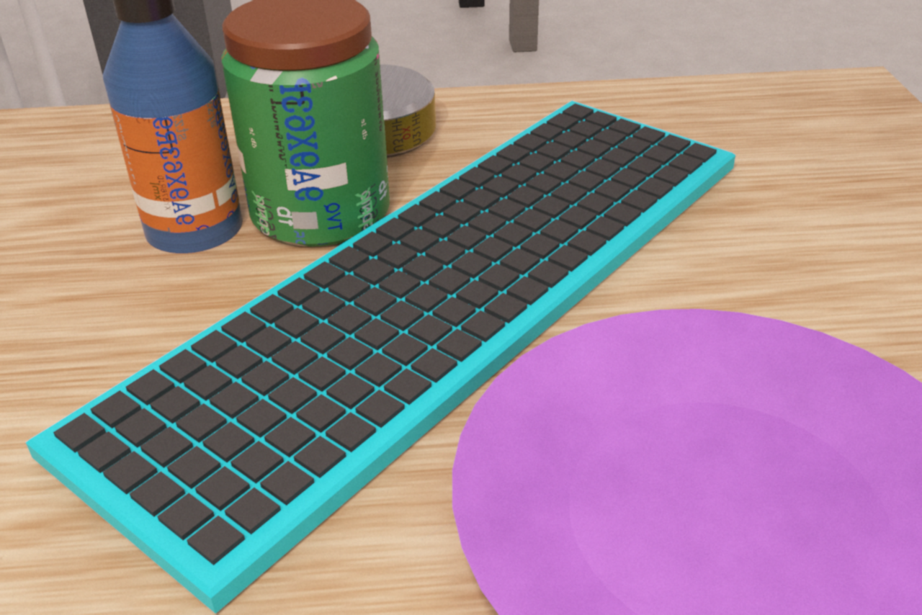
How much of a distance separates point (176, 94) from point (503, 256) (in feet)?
0.644

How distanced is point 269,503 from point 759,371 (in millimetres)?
237

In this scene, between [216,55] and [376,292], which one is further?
[216,55]

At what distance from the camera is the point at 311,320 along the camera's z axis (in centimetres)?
48.1

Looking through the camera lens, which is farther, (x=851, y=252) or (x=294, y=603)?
(x=851, y=252)

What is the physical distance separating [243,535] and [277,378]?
92 millimetres

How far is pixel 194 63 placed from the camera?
19.98 inches

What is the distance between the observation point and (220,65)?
7.316ft

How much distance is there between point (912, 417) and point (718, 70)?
2089 mm

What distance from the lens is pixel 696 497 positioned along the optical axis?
403 mm

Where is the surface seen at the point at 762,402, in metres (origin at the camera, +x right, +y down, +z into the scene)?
(0.142, 0.045, 0.445)

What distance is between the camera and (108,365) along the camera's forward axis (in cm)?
48.2

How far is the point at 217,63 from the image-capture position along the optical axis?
2.205m

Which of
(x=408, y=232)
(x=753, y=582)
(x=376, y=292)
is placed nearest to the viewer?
(x=753, y=582)

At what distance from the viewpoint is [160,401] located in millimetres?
436

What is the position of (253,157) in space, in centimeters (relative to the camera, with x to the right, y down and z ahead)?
(-11.7, -8.5, 53.1)

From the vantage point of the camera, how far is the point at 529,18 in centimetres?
241.1

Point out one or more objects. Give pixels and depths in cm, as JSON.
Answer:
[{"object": "jar", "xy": [307, 117], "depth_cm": 50.6}, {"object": "keyboard", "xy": [366, 347], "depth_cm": 46.4}]
